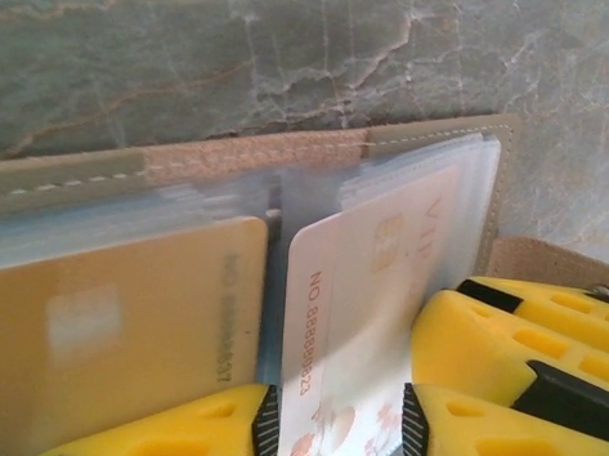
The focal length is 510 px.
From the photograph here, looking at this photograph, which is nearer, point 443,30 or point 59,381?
point 59,381

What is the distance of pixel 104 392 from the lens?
0.07m

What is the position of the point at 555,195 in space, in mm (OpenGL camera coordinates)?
(88, 12, -172)

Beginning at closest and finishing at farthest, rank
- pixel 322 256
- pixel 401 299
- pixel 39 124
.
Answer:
1. pixel 39 124
2. pixel 322 256
3. pixel 401 299

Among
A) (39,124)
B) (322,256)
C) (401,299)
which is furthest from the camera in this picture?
(401,299)

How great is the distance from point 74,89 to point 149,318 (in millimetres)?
32

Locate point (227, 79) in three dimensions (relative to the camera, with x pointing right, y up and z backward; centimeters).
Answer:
(-1.2, 2.3, -7.9)

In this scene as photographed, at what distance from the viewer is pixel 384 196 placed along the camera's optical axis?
9.5 centimetres

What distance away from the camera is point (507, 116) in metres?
0.13

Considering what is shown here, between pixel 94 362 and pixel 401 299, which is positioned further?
pixel 401 299

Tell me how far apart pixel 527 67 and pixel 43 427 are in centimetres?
13.2

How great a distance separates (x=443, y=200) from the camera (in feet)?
0.37

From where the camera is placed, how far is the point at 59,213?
6.8 cm

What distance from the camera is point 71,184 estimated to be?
7.0 centimetres

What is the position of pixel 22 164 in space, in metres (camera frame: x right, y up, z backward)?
(-0.036, 0.008, -0.066)

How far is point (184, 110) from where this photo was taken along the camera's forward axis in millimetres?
76

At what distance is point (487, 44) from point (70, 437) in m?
0.11

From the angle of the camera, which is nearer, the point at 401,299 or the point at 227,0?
the point at 227,0

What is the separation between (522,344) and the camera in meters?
0.10

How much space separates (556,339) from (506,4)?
0.08 metres

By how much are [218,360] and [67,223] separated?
3.2cm

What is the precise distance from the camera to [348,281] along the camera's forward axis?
9.6cm

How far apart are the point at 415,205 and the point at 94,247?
64 millimetres
